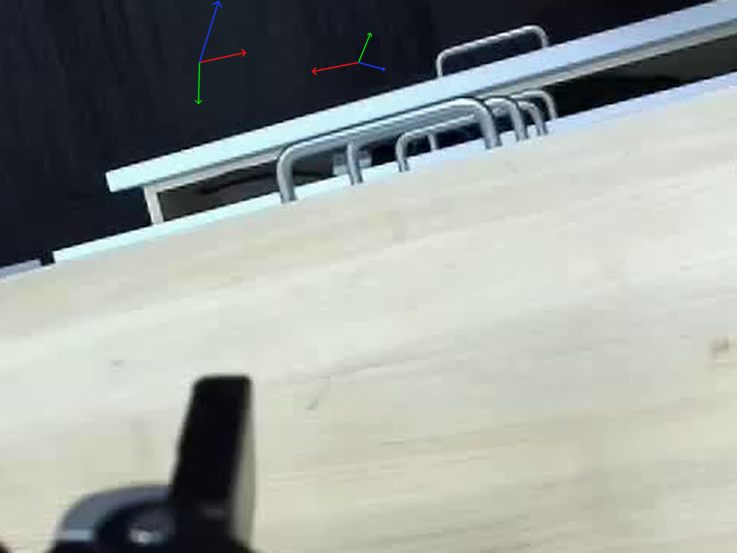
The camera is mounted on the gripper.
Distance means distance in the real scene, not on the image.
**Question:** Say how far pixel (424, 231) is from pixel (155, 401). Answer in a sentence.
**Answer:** The estimated distance from pixel (155, 401) to pixel (424, 231) is 5.1 inches.

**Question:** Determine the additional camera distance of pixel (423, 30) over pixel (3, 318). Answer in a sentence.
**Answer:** The offset in depth of pixel (423, 30) relative to pixel (3, 318) is 34.0 inches.

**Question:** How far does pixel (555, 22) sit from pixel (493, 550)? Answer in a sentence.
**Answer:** The segment joining pixel (493, 550) and pixel (555, 22) has a length of 37.7 inches.

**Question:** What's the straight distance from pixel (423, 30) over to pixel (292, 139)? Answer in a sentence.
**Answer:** The segment joining pixel (423, 30) and pixel (292, 139) has a length of 11.5 inches.

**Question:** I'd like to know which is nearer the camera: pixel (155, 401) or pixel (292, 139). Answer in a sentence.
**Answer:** The nearer to the camera, of pixel (155, 401) and pixel (292, 139), is pixel (155, 401).

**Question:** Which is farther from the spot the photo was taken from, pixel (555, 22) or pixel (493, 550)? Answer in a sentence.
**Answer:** Measured from the camera, the farther of pixel (555, 22) and pixel (493, 550) is pixel (555, 22).

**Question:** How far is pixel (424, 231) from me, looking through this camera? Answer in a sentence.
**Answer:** Pixel (424, 231) sits 16.5 inches from the camera.

